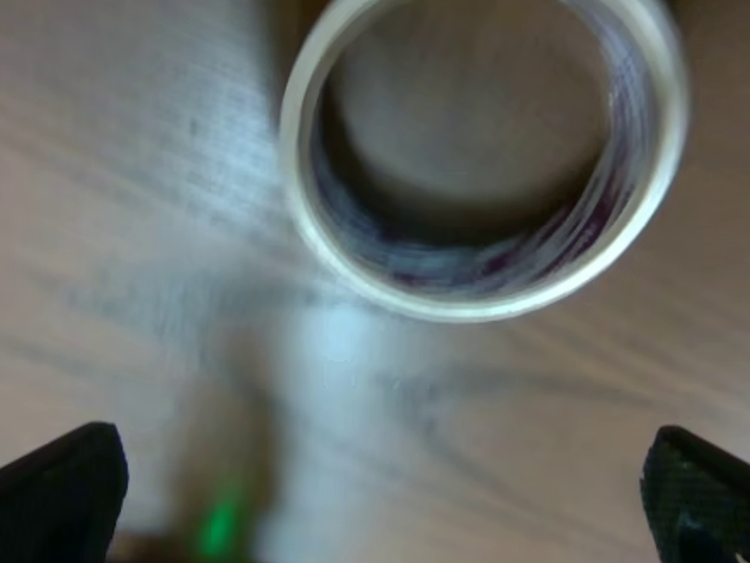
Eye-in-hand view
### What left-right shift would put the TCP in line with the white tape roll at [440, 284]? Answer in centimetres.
1.8 cm right

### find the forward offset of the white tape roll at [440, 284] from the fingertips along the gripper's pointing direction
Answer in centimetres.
6.2 cm

